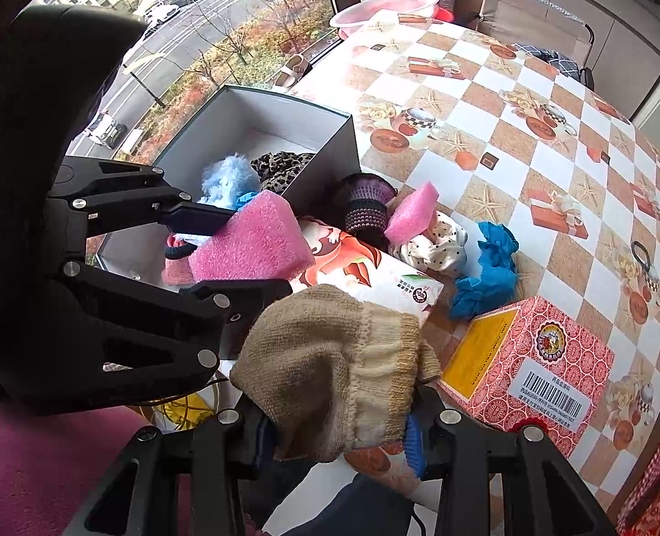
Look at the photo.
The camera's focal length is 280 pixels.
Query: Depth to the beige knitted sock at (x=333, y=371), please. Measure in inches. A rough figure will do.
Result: That's 3 in.
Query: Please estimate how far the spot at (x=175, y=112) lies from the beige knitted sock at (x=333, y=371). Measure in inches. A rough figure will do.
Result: About 143 in, straight-line.
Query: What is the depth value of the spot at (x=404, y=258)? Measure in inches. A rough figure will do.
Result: That's 10 in.
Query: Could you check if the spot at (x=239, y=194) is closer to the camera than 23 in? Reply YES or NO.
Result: YES
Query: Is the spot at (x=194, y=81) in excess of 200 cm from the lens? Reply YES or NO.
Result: YES
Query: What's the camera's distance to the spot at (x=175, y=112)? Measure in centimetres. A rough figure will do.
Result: Around 260 cm.
